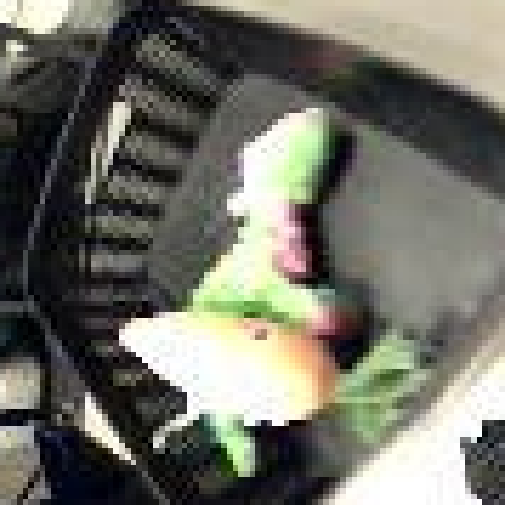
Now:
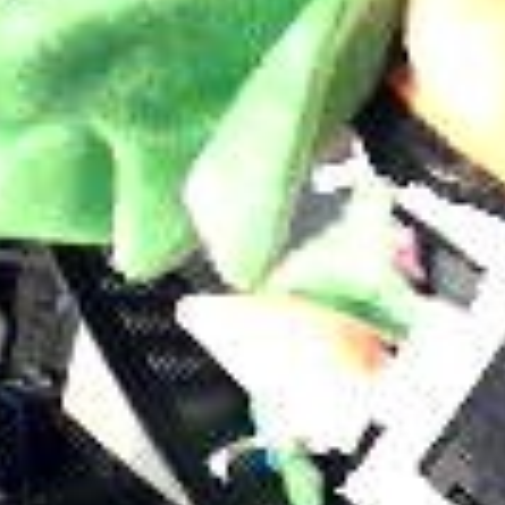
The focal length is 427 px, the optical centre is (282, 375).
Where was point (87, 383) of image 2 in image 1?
[90, 403]
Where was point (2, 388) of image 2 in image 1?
[44, 427]
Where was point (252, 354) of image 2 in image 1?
[166, 358]
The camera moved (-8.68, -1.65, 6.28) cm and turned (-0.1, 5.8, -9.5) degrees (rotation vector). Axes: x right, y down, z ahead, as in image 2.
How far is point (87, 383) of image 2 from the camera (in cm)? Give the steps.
Match in image 1: (90, 403)
Lens distortion: too large to triangulate
Depth ≈ 48.0 cm
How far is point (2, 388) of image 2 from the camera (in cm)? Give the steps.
Match in image 1: (44, 427)
Lens distortion: too large to triangulate
Depth ≈ 122.9 cm
